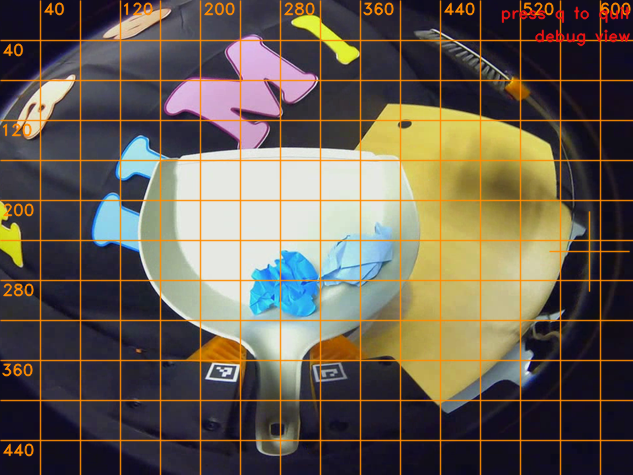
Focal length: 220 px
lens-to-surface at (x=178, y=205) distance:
14.0 cm.
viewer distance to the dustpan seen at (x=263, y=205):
15.3 cm.
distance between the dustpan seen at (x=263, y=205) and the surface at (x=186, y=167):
7.5 cm.
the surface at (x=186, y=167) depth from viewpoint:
14.0 cm.
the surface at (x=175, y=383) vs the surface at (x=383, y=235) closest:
The surface at (x=175, y=383).
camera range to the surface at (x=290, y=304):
13.3 cm.
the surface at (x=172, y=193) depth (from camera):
13.8 cm.
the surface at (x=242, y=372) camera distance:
7.0 cm.
